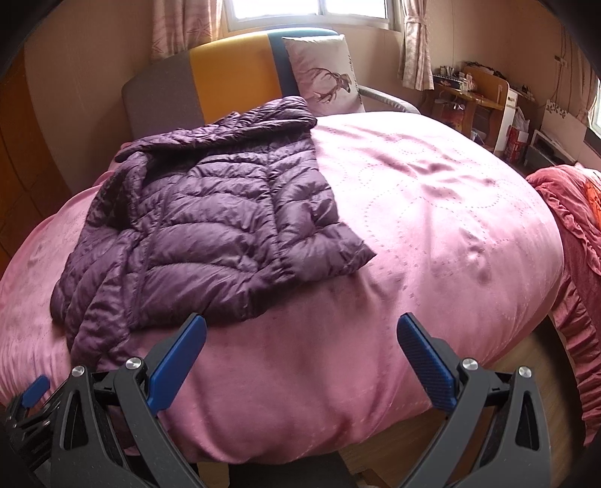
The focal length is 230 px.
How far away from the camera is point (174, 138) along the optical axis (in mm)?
374

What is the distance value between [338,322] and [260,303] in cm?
7.0

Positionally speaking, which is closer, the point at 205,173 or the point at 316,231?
the point at 316,231

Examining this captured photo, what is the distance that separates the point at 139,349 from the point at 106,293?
0.063 metres

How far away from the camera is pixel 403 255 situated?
227mm

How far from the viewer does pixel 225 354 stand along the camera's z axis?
0.179m

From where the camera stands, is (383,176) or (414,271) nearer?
(414,271)

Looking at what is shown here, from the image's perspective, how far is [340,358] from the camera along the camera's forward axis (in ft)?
0.596

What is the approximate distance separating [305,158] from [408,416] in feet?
1.279

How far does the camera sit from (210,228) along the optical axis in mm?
234

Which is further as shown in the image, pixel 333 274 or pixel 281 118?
pixel 281 118

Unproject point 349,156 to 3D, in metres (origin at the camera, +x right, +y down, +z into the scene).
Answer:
(0.088, -0.173, 0.387)

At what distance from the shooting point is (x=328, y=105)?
0.923 m

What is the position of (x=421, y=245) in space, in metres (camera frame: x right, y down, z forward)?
(0.132, -0.008, 0.232)

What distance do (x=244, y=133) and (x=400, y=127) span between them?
36.4 centimetres

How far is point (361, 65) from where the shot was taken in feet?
3.767

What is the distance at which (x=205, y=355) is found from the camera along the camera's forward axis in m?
0.177
